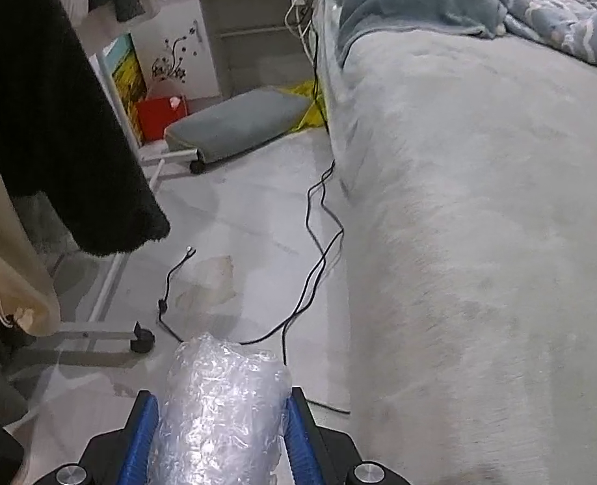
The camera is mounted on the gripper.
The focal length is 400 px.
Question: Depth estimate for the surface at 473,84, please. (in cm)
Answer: Approximately 46 centimetres

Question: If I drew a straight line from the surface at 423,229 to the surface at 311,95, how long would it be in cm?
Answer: Approximately 122 centimetres

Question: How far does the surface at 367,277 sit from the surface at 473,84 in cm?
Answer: Approximately 29 centimetres

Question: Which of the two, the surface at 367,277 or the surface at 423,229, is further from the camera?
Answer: The surface at 367,277

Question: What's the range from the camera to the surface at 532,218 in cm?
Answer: Approximately 25 centimetres

